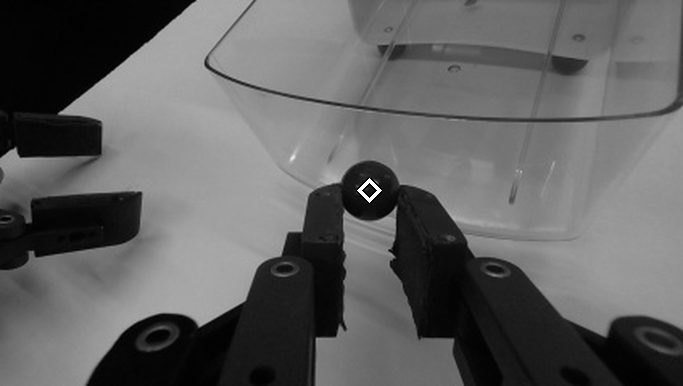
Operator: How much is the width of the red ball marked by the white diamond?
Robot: My estimate is 1.7cm.
